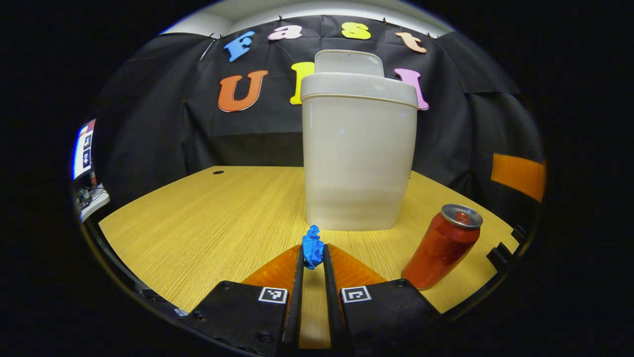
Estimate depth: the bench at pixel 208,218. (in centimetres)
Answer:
27.1
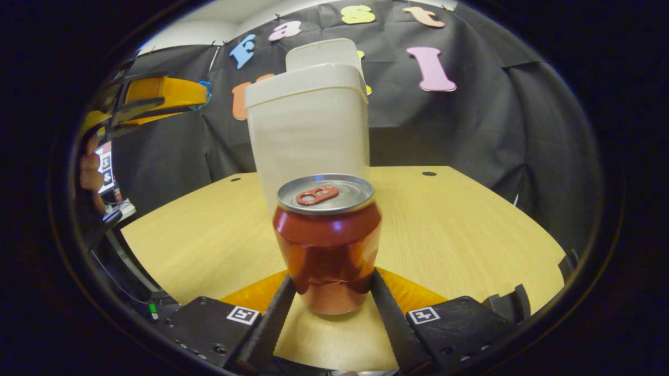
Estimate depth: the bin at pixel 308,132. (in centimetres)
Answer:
25.0
